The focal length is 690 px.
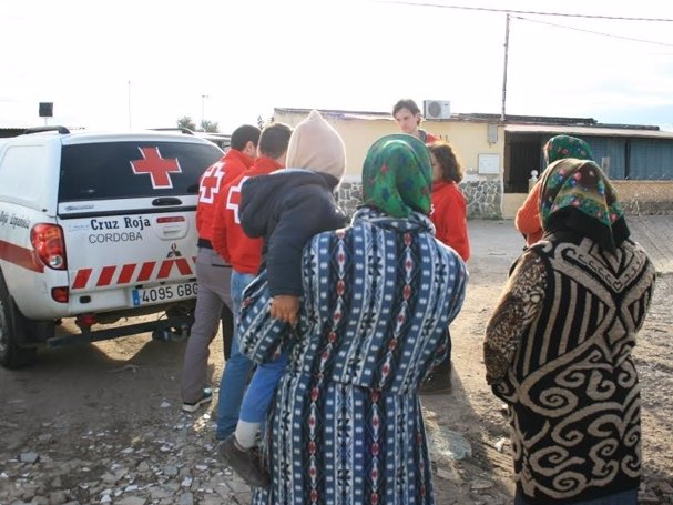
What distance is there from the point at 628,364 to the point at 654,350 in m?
3.75

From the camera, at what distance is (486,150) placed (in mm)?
20008

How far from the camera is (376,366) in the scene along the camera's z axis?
2.10m

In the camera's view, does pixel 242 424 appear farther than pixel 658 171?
No

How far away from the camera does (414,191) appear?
2.10 meters

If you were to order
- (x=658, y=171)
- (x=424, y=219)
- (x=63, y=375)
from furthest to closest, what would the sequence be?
(x=658, y=171)
(x=63, y=375)
(x=424, y=219)

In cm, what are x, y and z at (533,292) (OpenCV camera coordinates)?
(70, 14, 243)

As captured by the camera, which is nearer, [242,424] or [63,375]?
[242,424]

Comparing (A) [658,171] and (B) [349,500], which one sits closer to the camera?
(B) [349,500]

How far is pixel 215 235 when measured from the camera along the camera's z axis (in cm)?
402

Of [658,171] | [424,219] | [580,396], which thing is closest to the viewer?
[424,219]

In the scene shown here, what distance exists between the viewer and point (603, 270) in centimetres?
248

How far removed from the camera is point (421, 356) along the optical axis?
7.15ft

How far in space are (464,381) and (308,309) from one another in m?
3.48

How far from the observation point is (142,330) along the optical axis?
17.1 feet

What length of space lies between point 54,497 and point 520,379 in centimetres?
249

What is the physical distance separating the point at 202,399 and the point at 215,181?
153 centimetres

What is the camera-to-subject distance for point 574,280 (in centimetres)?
243

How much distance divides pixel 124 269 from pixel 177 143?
4.02 ft

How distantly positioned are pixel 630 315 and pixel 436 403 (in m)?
2.48

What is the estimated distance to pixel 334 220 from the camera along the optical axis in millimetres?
2494

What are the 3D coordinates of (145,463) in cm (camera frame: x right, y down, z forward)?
(-110, 121, 397)

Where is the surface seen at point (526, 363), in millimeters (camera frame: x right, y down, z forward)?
(709, 414, 2576)
